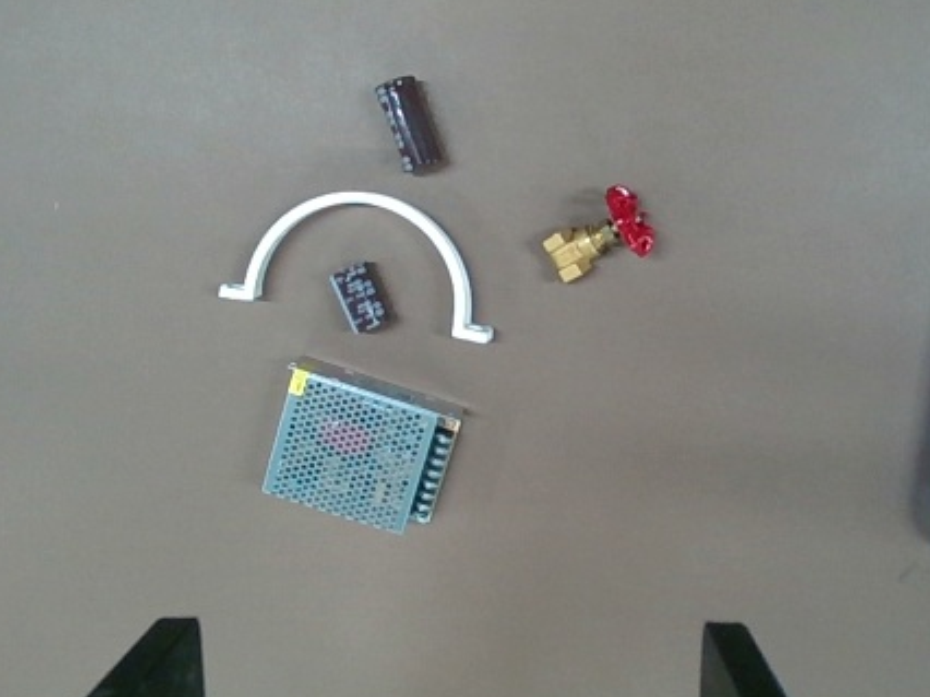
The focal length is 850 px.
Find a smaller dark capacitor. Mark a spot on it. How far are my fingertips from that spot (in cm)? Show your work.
Where the fingertips would meet: at (451, 668), depth ≈ 16.4 cm
Smaller dark capacitor: at (363, 293), depth ≈ 60.5 cm
Ahead = object depth − fingertip depth = 60.5 − 16.4 = 44.1 cm
Right of the fingertips ≈ -9.0 cm
Down from the fingertips ≈ -10.1 cm
Distance = √(ahead² + right² + down²) = √(44.1² + (-9.0)² + (-10.1)²) = 46.1 cm
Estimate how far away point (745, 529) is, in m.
0.65
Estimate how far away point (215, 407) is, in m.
0.65
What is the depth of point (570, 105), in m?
0.60
